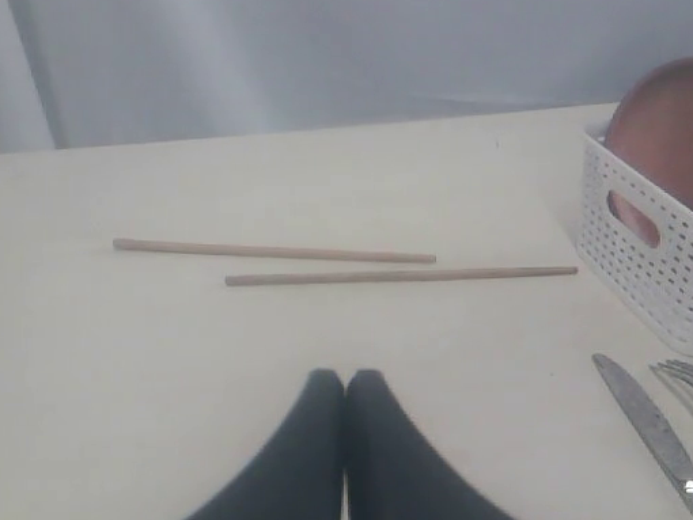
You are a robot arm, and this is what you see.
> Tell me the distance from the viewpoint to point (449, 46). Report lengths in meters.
About 0.701 meters.
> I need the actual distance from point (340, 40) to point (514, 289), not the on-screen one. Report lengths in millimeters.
About 369 millimeters.
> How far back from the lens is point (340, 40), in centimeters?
About 69.2 centimeters.
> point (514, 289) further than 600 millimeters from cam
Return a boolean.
False
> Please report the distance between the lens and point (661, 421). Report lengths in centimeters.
About 34.7 centimeters.
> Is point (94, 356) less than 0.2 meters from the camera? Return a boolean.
False
